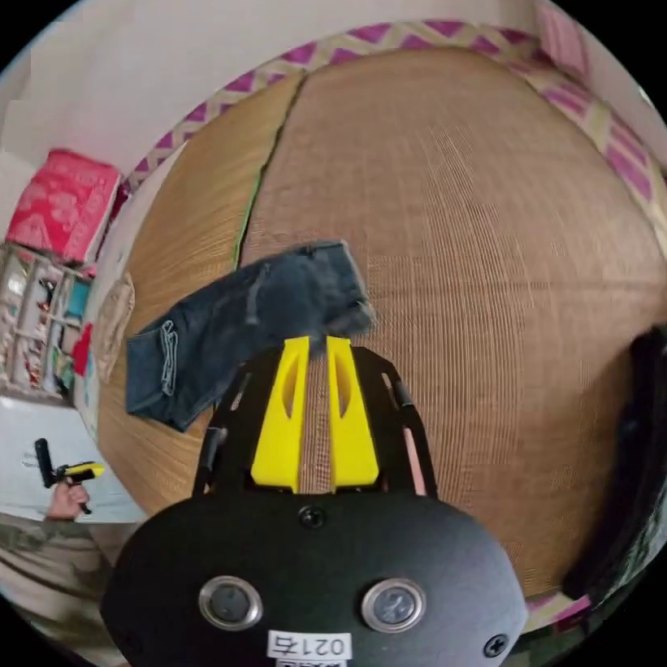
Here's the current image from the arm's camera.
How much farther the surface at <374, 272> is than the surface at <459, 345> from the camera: 3.1 in.
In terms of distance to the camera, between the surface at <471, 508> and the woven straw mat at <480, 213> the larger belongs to the woven straw mat at <480, 213>.
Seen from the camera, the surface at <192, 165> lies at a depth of 36.2 in.
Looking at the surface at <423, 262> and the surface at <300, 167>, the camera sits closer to the surface at <423, 262>.
